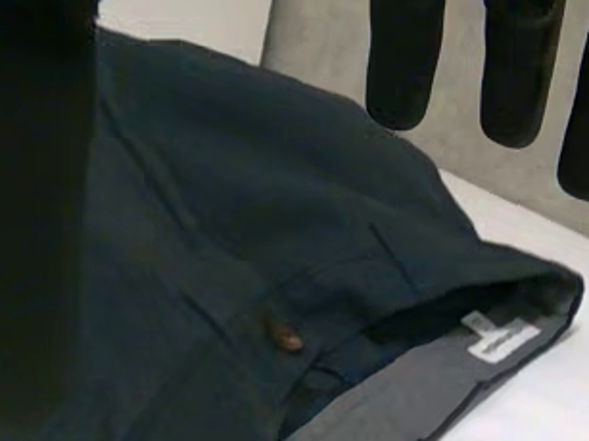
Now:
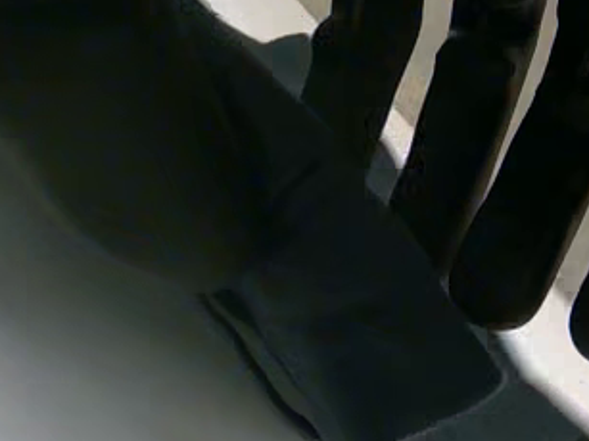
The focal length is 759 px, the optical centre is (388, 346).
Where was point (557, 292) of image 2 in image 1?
out of view
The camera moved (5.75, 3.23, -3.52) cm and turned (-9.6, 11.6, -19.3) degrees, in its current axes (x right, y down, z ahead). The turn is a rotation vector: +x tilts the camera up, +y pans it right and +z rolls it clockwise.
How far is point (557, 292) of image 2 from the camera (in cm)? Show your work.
Match in image 1: out of view, so can't triangulate
Estimated depth ≈ 72.3 cm
